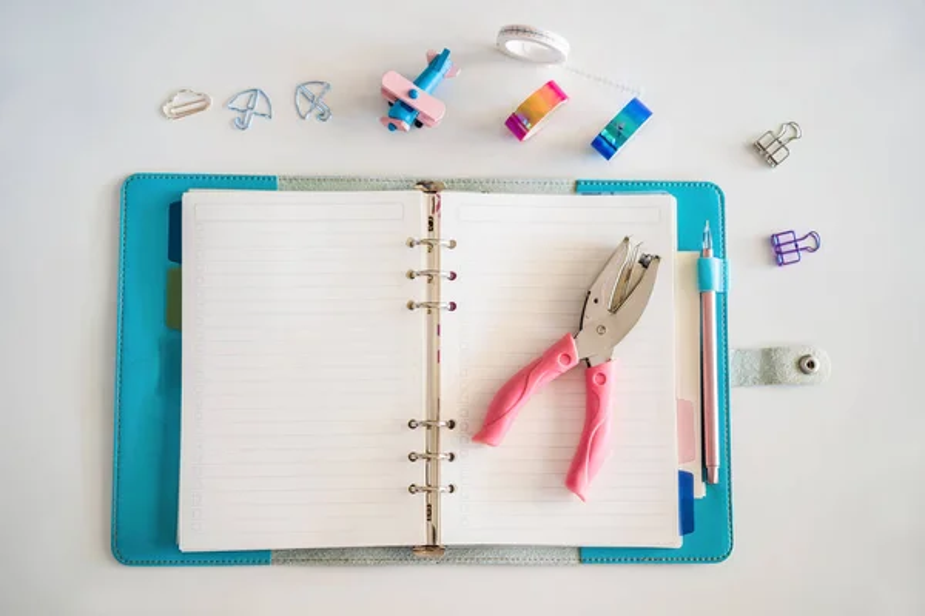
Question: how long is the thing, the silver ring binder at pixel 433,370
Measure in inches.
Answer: 8.7 inches.

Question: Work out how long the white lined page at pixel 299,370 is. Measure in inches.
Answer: 8.2 inches.

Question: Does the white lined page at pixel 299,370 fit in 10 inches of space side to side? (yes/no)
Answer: Yes.

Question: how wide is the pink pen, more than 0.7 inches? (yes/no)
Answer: No.

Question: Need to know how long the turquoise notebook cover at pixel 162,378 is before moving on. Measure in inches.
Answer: 14.5 inches.

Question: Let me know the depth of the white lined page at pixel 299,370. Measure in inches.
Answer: 23.2 inches.

